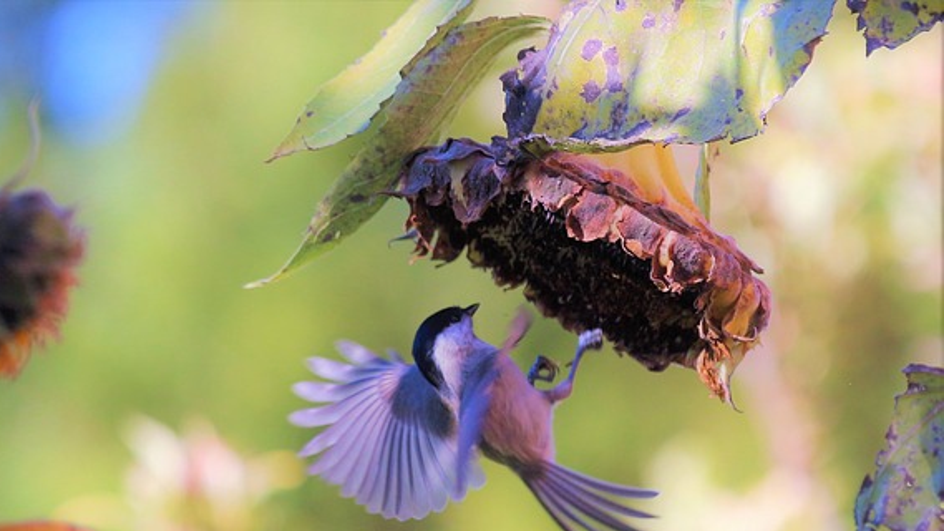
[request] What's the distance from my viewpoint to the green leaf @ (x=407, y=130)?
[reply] About 62.3 cm.
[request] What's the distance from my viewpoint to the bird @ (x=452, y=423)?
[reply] About 76.5 cm.
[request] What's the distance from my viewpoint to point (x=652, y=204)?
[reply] About 61.0 cm.
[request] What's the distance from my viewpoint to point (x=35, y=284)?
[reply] About 57.0 cm.
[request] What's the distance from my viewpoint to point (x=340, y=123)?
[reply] About 62.8 cm.
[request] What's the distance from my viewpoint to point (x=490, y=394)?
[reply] About 74.1 cm.
